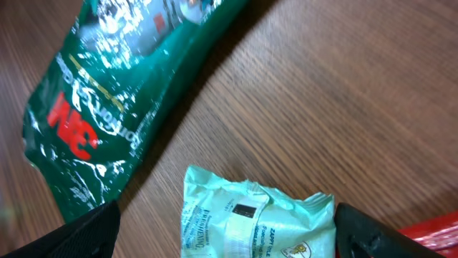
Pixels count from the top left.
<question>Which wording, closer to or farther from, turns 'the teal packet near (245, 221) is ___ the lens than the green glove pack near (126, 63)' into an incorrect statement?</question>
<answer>farther from</answer>
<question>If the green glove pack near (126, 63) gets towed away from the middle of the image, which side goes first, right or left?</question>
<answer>left</answer>
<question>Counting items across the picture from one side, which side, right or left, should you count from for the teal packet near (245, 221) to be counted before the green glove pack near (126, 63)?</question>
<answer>right</answer>
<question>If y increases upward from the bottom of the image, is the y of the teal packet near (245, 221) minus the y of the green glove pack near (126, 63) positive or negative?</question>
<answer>negative</answer>
